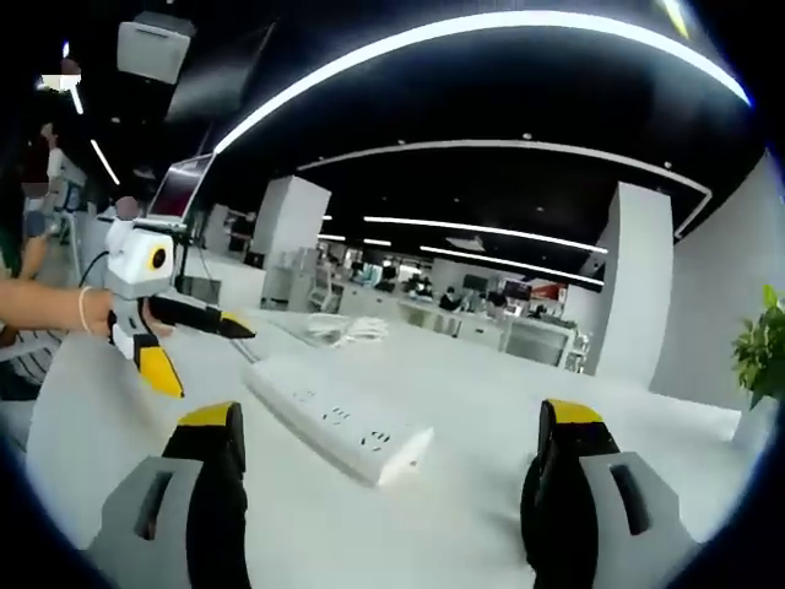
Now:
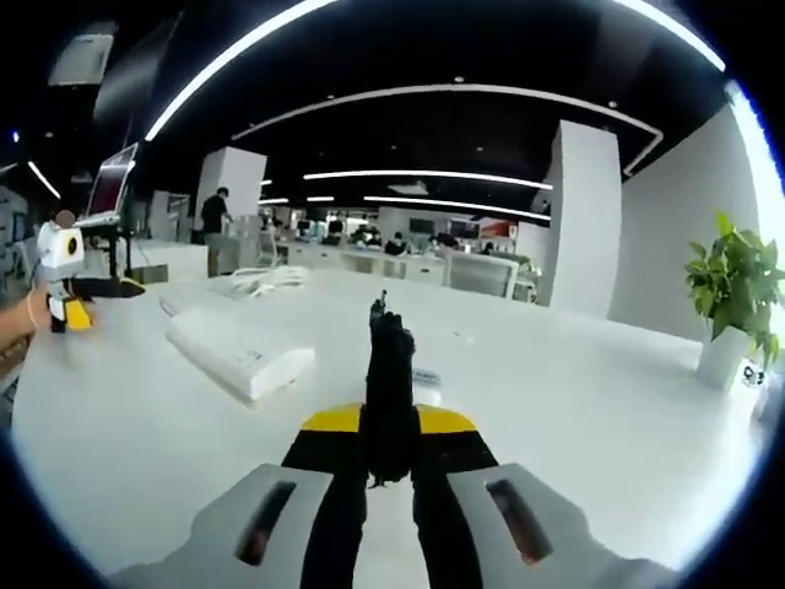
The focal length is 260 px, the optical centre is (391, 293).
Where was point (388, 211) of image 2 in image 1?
[442, 263]
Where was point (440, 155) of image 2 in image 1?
[501, 212]
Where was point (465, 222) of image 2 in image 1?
[518, 283]
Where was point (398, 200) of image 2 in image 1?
[453, 253]
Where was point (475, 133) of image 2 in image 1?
[537, 192]
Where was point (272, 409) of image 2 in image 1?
[399, 494]
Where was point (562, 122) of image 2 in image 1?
[620, 183]
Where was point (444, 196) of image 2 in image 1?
[500, 254]
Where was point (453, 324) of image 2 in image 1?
[529, 399]
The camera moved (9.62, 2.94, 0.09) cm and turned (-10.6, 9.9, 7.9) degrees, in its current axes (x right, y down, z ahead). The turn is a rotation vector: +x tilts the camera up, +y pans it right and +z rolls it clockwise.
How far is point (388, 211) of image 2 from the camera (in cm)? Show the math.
In image 1: (442, 263)
Lens distortion: small
Corrected for the turn = (442, 263) rotated by (10.6, -9.9, -7.9) degrees = (390, 210)
Parallax in x = 390 - 388 = 2 px, too small to triangulate
Estimated depth: about 485.1 cm
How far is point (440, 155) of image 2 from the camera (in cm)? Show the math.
In image 1: (501, 212)
Lens distortion: too large to triangulate
Estimated depth: about 393.2 cm
